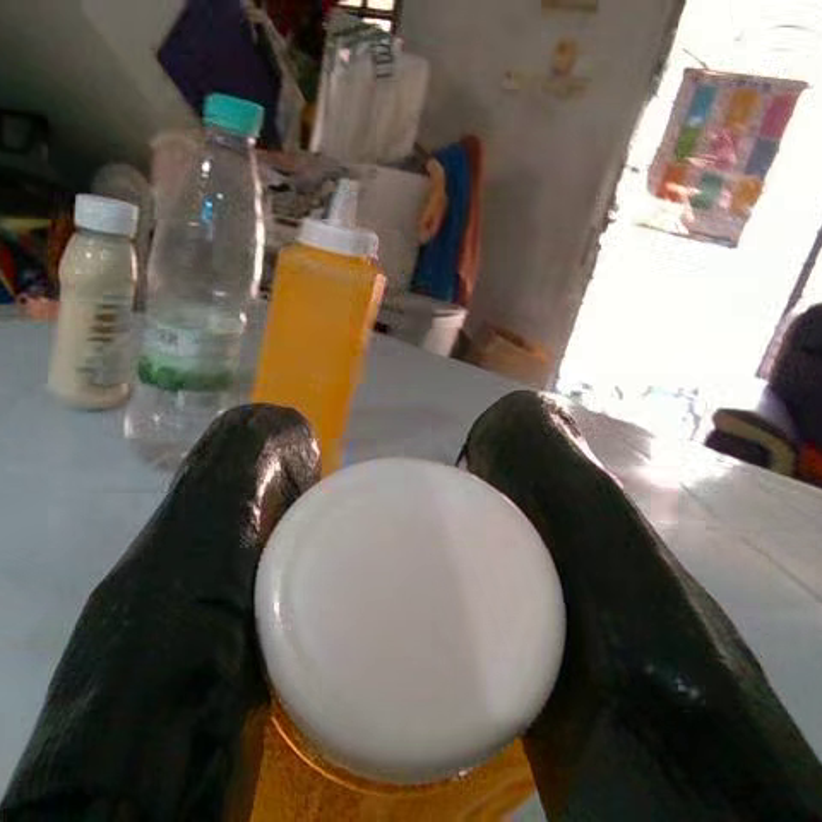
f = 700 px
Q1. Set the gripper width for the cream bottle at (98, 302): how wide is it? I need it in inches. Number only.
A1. 1.8

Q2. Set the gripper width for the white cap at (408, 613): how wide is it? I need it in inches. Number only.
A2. 1.1

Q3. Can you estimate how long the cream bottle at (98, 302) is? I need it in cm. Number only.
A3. 13.0

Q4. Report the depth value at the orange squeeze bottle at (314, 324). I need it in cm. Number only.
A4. 32.0

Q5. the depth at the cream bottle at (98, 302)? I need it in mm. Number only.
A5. 425

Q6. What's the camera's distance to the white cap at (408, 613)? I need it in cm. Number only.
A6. 6.1

